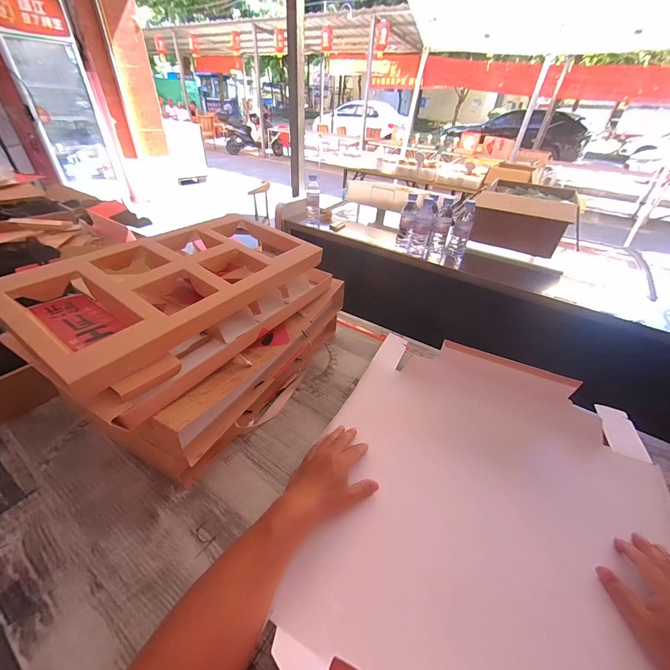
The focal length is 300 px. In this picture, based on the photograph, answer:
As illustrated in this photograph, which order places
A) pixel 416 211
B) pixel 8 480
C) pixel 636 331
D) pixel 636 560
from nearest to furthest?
pixel 636 560, pixel 8 480, pixel 636 331, pixel 416 211

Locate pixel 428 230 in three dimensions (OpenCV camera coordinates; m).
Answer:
(0.323, -0.361, 1.038)

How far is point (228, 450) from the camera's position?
52.1 cm

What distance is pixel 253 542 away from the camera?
0.357 metres

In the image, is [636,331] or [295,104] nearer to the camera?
[636,331]

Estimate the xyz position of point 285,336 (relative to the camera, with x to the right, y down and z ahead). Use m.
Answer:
(-0.097, 0.002, 0.587)

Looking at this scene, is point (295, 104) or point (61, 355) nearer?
point (61, 355)

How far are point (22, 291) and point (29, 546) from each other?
341 mm

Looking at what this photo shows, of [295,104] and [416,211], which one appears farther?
[295,104]

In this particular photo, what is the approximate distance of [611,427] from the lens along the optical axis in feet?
1.920

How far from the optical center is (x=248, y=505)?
1.479 ft

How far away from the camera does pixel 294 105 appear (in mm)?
2206

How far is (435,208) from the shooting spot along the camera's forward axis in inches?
40.58

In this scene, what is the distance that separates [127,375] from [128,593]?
0.263 metres

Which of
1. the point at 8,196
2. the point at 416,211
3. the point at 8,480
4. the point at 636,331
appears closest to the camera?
the point at 8,480

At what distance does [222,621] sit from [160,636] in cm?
5.5

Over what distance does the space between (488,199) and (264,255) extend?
0.945 meters

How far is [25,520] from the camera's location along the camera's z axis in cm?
42.0

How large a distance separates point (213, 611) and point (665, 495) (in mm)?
685

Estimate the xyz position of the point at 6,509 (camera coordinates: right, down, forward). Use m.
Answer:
(-0.469, 0.248, 0.429)

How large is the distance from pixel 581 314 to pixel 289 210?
3.601ft

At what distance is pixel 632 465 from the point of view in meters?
0.529

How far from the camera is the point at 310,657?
0.319 m
